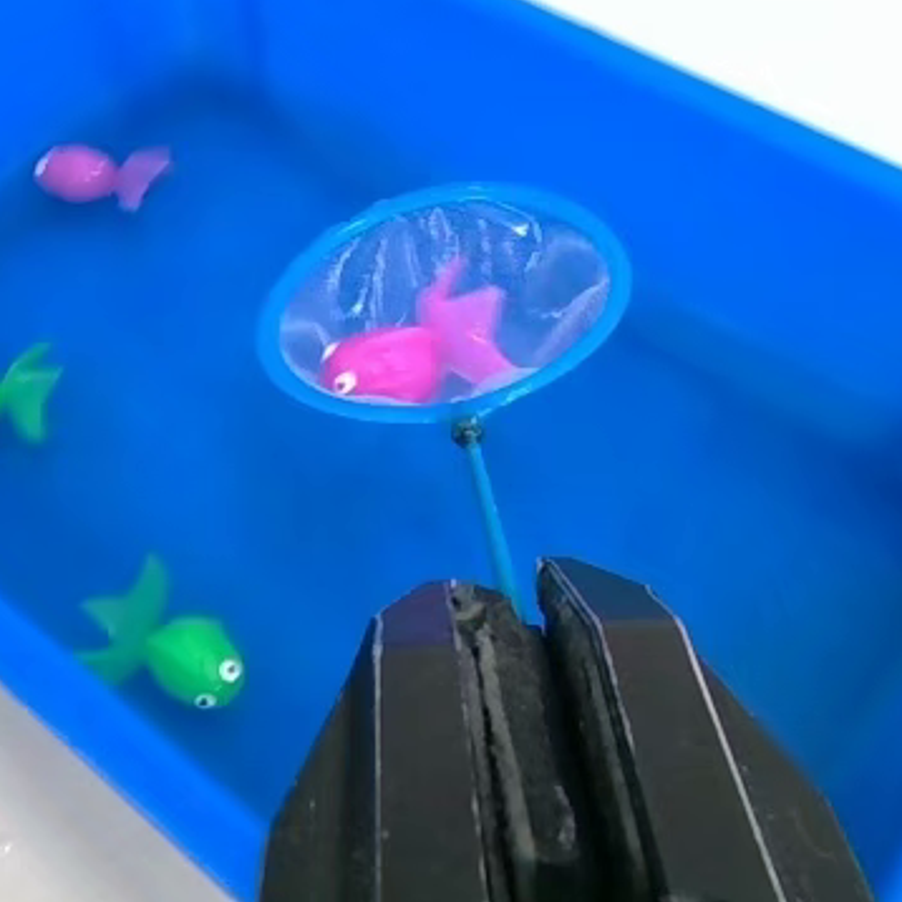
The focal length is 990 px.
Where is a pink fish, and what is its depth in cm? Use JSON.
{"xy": [411, 356], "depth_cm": 20.0}
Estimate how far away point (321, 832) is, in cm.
6.3
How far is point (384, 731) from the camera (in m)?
0.066
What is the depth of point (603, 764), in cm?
6.4
